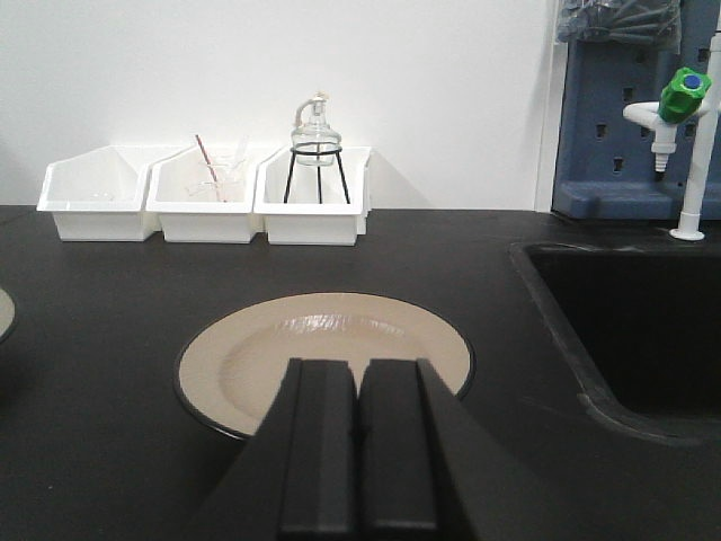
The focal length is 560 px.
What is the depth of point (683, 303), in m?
0.752
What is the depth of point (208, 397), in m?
0.386
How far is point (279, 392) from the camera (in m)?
0.107
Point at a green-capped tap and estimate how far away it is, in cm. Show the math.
Location: (682, 96)
Opposite edges: (665, 87), (699, 105)
Size in pixels = √((699 - 665)² + (105 - 87)²) = 38 px
Physical size ≈ 3.9 cm
Distance = focal length × physical size / size in pixels = 560 × 3.9 / 38 = 57.5 cm
